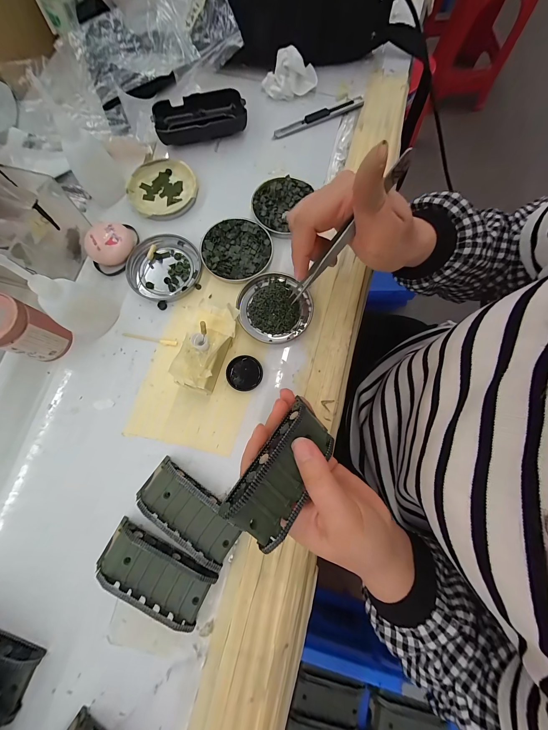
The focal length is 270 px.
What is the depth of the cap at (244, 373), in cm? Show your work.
Endpoints: (225, 373), (263, 373)
True size ≈ 3.8 cm
Size in the image = 263 - 225 = 38 px
Depth = focal length · true size / size in the image = 270 · 3.8 / 38 = 27.0 cm
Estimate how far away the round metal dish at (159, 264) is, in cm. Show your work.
Endpoints: (125, 267), (201, 267)
True size ≈ 8.5 cm
Size in the image = 201 - 125 = 76 px
Depth = focal length · true size / size in the image = 270 · 8.5 / 76 = 30.2 cm
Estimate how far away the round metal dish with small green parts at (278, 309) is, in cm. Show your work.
Endpoints: (235, 307), (313, 307)
True size ≈ 8.3 cm
Size in the image = 313 - 235 = 78 px
Depth = focal length · true size / size in the image = 270 · 8.3 / 78 = 28.7 cm
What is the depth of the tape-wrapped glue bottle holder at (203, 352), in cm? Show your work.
Endpoints: (227, 305), (193, 389)
True size ≈ 8.7 cm
Size in the image = √((227 - 193)² + (389 - 305)²) = 91 px
Depth = focal length · true size / size in the image = 270 · 8.7 / 91 = 25.8 cm
